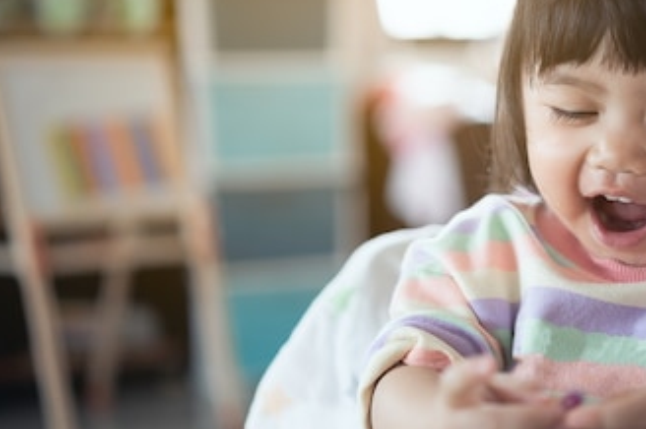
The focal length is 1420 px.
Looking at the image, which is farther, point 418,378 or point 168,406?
point 168,406

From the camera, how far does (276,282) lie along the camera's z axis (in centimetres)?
406

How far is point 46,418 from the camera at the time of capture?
12.5 feet

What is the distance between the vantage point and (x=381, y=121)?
425cm

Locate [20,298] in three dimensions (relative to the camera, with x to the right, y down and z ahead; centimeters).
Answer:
(-87, 24, 418)

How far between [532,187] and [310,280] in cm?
322

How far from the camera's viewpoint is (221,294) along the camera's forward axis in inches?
155

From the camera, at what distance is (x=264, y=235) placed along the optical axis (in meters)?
4.15

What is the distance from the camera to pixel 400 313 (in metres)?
0.79

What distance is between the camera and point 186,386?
4203 millimetres

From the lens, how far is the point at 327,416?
39.9 inches

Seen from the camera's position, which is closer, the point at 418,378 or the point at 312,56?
the point at 418,378

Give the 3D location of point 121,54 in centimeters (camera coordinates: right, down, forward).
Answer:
(-54, -43, 384)

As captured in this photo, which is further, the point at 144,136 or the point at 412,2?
the point at 412,2

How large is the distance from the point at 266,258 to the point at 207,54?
24.8 inches

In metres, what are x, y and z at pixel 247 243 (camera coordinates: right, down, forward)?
(-0.22, 0.08, 4.13)

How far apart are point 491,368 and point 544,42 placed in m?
0.22

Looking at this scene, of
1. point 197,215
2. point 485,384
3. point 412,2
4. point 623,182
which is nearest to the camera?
point 485,384

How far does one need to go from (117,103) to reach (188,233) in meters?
0.39

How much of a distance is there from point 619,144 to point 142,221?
143 inches

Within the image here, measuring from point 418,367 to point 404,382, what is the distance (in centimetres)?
2

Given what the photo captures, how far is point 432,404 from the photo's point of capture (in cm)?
66

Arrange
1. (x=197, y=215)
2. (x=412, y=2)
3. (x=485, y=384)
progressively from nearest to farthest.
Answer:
(x=485, y=384) → (x=197, y=215) → (x=412, y=2)
